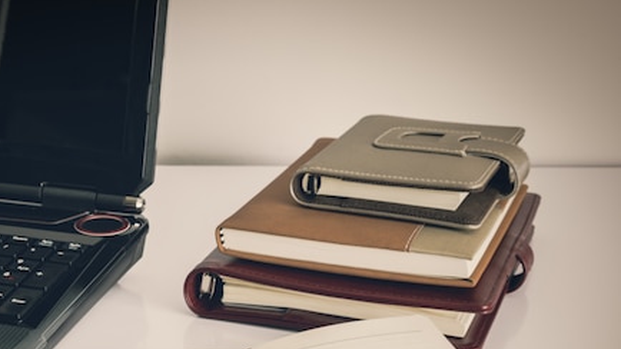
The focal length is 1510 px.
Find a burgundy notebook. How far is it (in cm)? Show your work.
Position in the image: (369, 288)
Edges: (186, 299), (530, 271)
Apparent span = √((530 - 186)² + (299 - 271)²) = 345 px
Physical span ≈ 21.0 cm
Depth = focal length · physical span / apparent span = 1510 · 21.0 / 345 = 91.9 cm
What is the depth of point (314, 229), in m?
0.928
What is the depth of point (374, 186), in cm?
95.2
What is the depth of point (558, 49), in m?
1.235
